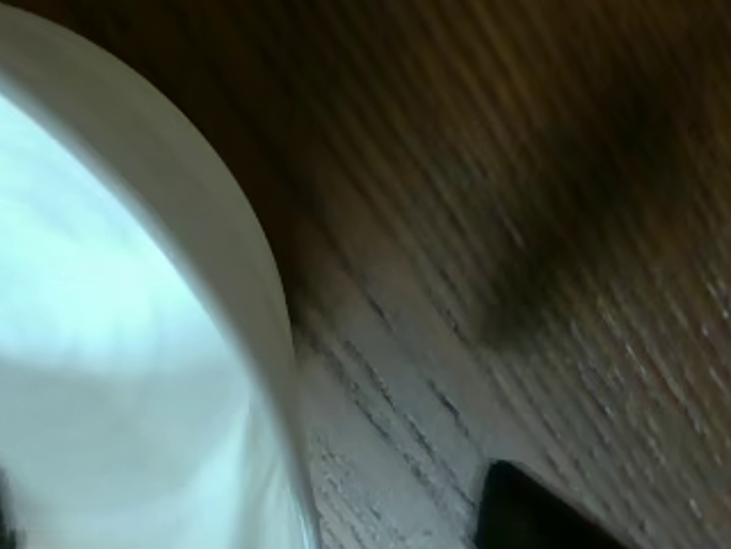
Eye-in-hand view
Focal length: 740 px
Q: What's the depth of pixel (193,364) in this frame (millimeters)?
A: 114 mm
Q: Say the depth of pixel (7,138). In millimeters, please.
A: 99 mm
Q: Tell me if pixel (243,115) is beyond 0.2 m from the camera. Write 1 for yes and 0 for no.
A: 0
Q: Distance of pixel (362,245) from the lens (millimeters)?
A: 108 mm
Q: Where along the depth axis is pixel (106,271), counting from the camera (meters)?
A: 0.109 m
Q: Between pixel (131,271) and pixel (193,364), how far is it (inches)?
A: 0.7 in
